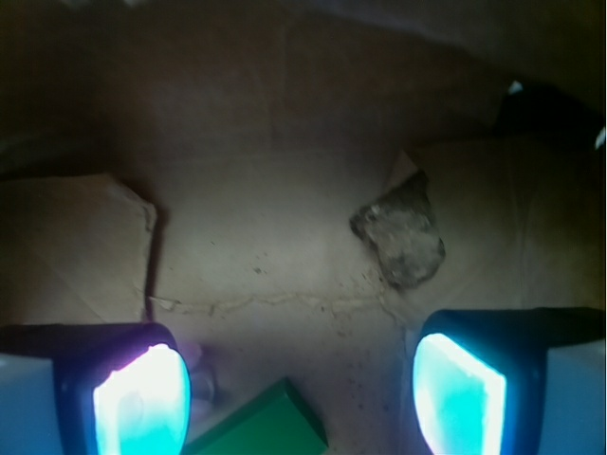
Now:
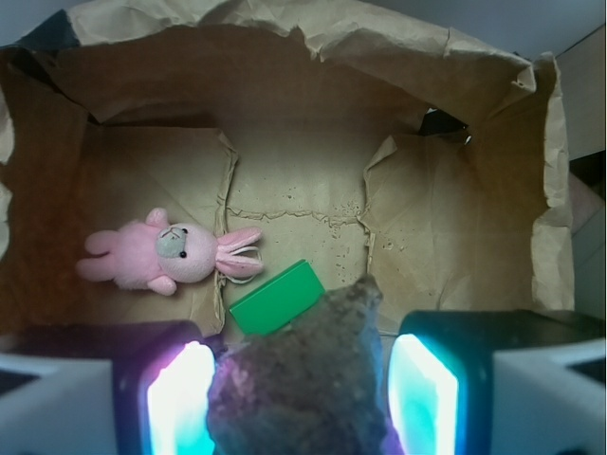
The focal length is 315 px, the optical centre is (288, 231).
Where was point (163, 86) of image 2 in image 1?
[6, 119]
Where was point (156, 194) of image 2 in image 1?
[49, 284]
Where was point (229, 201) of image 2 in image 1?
[154, 289]
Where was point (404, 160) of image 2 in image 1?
[461, 187]
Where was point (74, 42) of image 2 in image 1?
out of view
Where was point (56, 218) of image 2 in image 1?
out of view
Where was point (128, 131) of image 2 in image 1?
[2, 188]
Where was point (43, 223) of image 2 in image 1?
out of view
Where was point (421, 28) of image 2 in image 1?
out of view
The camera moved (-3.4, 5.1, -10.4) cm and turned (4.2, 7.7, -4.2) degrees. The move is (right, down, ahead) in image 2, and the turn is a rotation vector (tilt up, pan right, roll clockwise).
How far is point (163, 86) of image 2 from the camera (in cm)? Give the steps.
In image 1: (6, 119)
Lens distortion: too large to triangulate
Depth by eye: about 19.7 cm
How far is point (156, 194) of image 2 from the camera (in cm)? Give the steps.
In image 1: (49, 284)
Lens distortion: too large to triangulate
Depth by eye: about 22.1 cm
